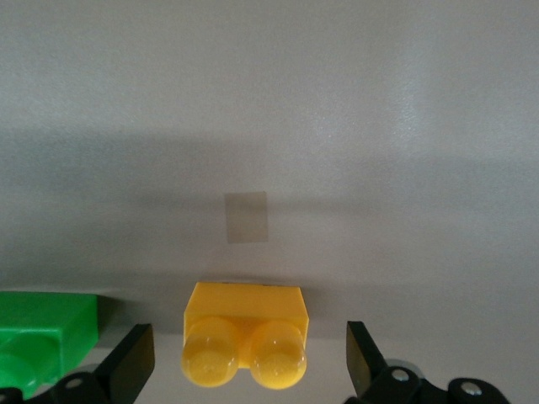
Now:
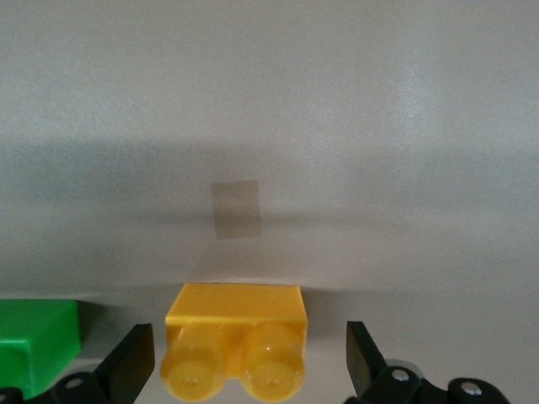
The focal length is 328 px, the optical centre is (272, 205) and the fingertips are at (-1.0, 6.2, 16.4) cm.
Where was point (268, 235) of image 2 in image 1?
[273, 240]
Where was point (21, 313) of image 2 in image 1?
[49, 305]
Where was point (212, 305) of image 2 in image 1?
[223, 302]
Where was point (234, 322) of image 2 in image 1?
[243, 318]
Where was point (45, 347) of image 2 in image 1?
[72, 336]
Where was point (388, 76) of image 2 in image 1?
[387, 81]
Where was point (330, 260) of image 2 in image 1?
[329, 264]
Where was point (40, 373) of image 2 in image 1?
[67, 359]
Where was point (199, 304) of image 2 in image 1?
[211, 301]
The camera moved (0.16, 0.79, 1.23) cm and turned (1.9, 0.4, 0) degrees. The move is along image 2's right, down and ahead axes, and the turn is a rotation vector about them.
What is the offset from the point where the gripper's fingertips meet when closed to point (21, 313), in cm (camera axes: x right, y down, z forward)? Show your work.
Same point in image 1: (49, 305)
Lens distortion: small
Without the rotation = (49, 305) rotated by (-1.9, -0.4, 0) degrees = (43, 318)
Disparity in x = 43 - 21 = 22 px
Pixels from centre = 43 - 272 = -229 px
Depth = (focal length * move right - pixels from centre * move ahead) / disparity = (328 * 0.16 - (-229) * 1.23) / 22 = (52.48 - (-281.67)) / 22 = 334.15 / 22 = 15.2 cm
Right of the camera: about -11.8 cm
Down from the camera: about 5.1 cm
From the fingertips = (right, down, depth) - fingertips = (-11.8, 5.1, 15.2) - (-1.0, 6.2, 16.4) = (-10.8, -1.1, -1.2) cm
Between the fingers? no
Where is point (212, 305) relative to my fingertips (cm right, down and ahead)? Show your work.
Same point in image 1: (223, 302)
Lens distortion: small
Without the rotation = (223, 302) rotated by (-1.9, -0.4, 0) degrees = (220, 314)
Disparity in y = 314 - 305 = 9 px, too small to triangulate
Estimated depth: about 15.5 cm
Right of the camera = (x - centre x) * depth / focal length = (212 - 272) * 15.5 / 328 = -2.8 cm
Down from the camera = (y - centre y) * depth / focal length = (305 - 205) * 15.5 / 328 = 4.7 cm
From the fingertips = (right, down, depth) - fingertips = (-2.8, 4.7, 15.5) - (-1.0, 6.2, 16.4) = (-1.8, -1.5, -0.9) cm
Between the fingers? maybe
